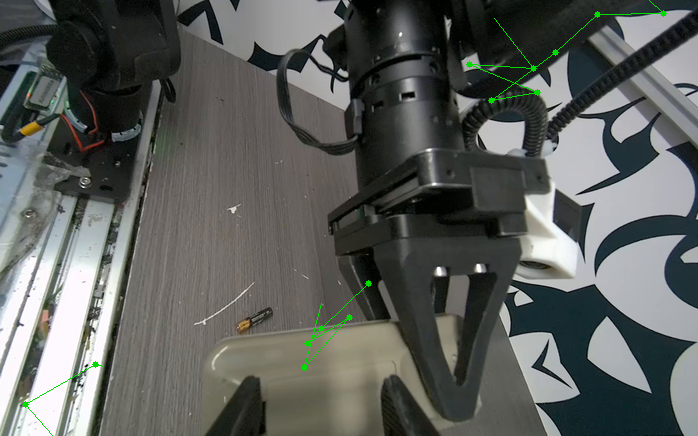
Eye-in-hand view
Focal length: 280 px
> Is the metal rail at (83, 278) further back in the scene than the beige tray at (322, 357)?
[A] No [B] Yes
B
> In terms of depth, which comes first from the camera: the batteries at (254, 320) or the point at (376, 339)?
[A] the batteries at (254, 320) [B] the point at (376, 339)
B
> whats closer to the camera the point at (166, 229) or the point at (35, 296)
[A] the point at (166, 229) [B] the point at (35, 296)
B
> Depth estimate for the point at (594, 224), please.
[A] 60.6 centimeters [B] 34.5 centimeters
A
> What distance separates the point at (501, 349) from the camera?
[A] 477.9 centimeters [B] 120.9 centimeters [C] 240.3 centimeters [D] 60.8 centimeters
D
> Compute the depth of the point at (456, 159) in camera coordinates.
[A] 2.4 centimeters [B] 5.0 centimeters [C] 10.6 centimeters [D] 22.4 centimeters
C
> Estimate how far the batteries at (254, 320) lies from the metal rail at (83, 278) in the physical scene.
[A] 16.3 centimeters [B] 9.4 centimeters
A
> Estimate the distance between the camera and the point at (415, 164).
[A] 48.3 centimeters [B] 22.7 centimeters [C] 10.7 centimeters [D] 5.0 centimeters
C
